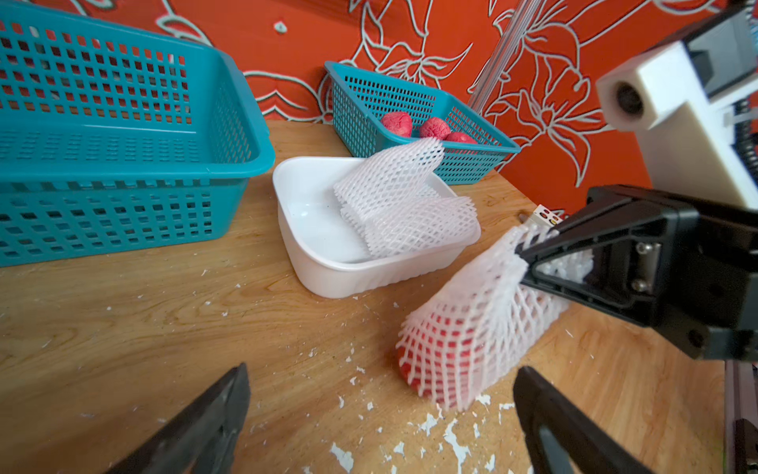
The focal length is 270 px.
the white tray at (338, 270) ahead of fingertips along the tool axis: 13cm
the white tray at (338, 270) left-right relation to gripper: left
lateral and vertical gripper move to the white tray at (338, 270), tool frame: left 4cm; down 4cm
